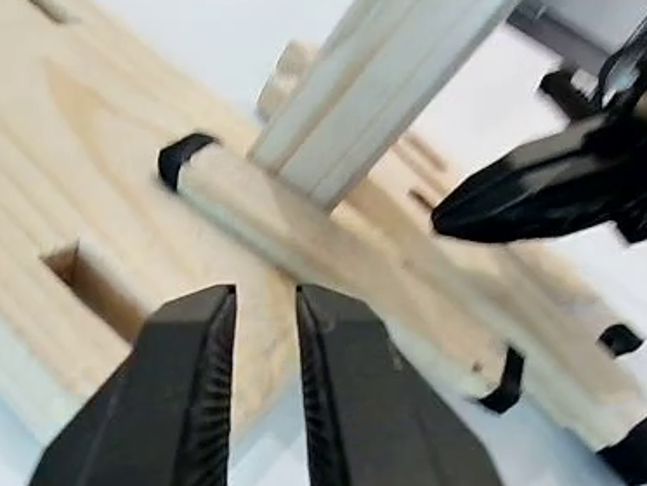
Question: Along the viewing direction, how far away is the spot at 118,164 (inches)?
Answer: 6.6 in

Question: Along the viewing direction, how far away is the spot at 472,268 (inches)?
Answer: 8.9 in

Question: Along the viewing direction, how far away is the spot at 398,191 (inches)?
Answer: 9.5 in

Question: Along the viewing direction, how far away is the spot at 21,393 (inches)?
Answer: 4.6 in

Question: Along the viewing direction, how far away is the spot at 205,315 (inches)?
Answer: 3.0 in

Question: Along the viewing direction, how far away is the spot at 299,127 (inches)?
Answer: 7.0 in

